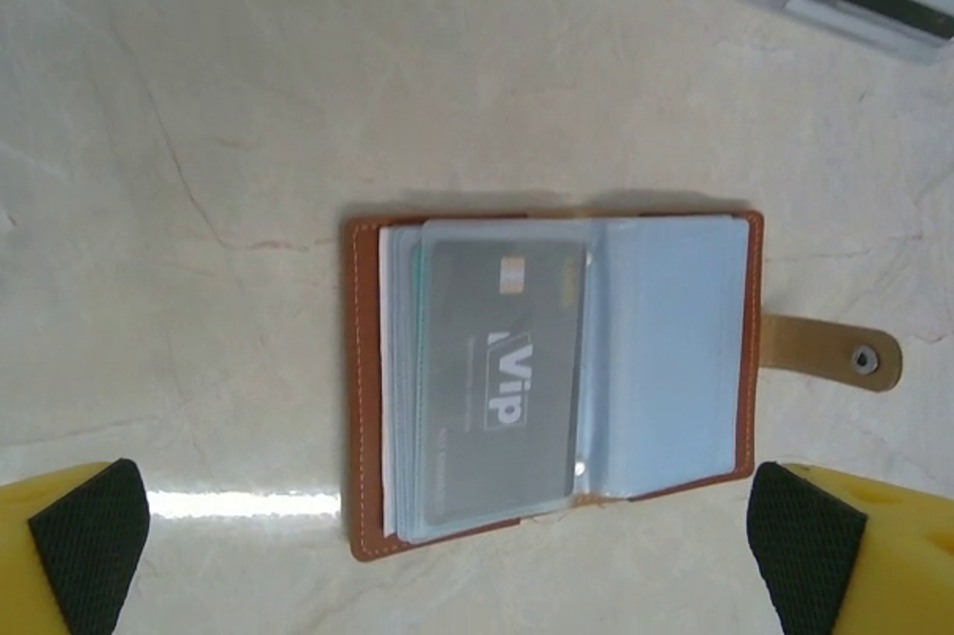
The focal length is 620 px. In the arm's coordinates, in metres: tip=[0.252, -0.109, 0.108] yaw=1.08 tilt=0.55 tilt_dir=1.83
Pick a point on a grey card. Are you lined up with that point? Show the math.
Grey card: pixel (499, 381)
Spot straight below the gripper: (312, 359)
Gap right in the image ≈ 0.055 m
Gap up in the image ≈ -0.009 m
Image right, in the arm's axes = (cos(yaw), sin(yaw)) = (cos(1.08), sin(1.08)) = (0.471, 0.882)
Image up, in the arm's axes = (-sin(yaw), cos(yaw)) = (-0.882, 0.471)
Move = gap right × image right + gap up × image up = 0.055 × (0.471, 0.882) + (-0.009) × (-0.882, 0.471) = (0.034, 0.044) m
Target = tip + move = (0.252, -0.109) + (0.034, 0.044) = (0.286, -0.065) m
Distance to move = √(0.034² + 0.044²) = 0.056 m
Lined up (within 0.02 m)? 0.056 ≥ 0.02, so no
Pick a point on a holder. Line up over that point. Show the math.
Holder: pixel (671, 356)
Spot straight below the gripper: (312, 359)
Gap right in the image ≈ 0.123 m
Gap up in the image ≈ -0.009 m
Image right, in the arm's axes = (cos(yaw), sin(yaw)) = (cos(1.08), sin(1.08)) = (0.471, 0.882)
Image up, in the arm's axes = (-sin(yaw), cos(yaw)) = (-0.882, 0.471)
Move = gap right × image right + gap up × image up = 0.123 × (0.471, 0.882) + (-0.009) × (-0.882, 0.471) = (0.066, 0.104) m
Target = tip + move = (0.252, -0.109) + (0.066, 0.104) = (0.318, -0.005) m
Distance to move = √(0.066² + 0.104²) = 0.123 m
Lined up already (within 0.02 m)? 0.123 ≥ 0.02, so no
